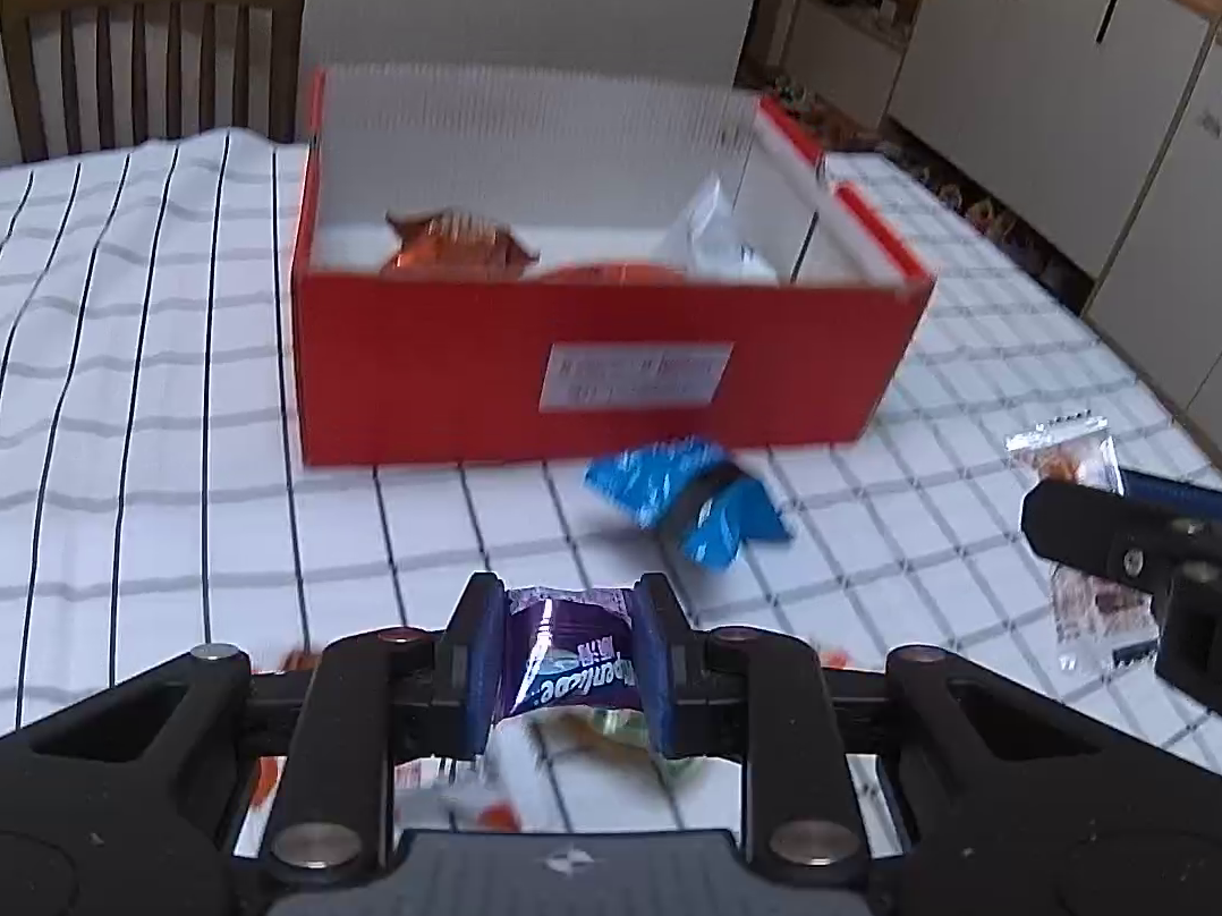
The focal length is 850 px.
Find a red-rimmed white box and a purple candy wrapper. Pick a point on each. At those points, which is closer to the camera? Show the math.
Red-rimmed white box: at (415, 370), depth ~ 32.3 cm
Purple candy wrapper: at (566, 652), depth ~ 13.0 cm
Comparison: 13.0 < 32.3
Closer: purple candy wrapper
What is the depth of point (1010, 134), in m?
2.08
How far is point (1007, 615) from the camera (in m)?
0.35
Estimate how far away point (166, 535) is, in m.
0.31
